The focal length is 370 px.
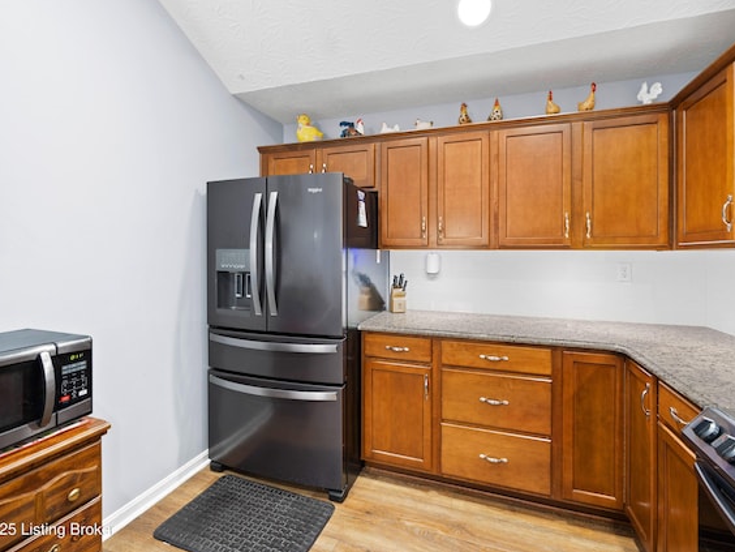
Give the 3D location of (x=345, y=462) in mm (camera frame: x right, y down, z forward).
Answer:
(-116, 1054, 2081)

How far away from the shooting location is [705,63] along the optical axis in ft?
6.49

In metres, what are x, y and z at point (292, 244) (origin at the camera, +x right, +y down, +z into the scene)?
(-0.42, -0.18, 2.10)

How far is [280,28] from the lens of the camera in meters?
2.12

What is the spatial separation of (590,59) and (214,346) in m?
2.79

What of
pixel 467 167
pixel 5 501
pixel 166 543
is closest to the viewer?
pixel 5 501

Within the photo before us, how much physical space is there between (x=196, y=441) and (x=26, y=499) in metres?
1.27

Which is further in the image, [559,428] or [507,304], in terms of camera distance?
[507,304]

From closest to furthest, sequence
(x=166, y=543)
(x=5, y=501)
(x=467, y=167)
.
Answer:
(x=5, y=501) < (x=166, y=543) < (x=467, y=167)

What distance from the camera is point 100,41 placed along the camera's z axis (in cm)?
179

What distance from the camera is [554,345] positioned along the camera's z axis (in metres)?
1.83

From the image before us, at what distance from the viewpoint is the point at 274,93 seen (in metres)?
2.56

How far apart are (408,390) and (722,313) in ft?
5.93

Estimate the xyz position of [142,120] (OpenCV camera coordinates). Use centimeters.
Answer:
(-118, -82, 199)

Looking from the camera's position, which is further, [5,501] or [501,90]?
[501,90]

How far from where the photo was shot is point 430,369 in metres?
2.09

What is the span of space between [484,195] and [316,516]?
2053mm

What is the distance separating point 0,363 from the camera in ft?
3.75

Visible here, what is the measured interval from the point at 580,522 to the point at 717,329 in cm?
133

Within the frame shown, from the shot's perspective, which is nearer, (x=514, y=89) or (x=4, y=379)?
(x=4, y=379)

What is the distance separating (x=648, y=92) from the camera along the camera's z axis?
6.90 feet

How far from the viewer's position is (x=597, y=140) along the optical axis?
2041mm

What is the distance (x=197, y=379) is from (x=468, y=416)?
5.49 ft
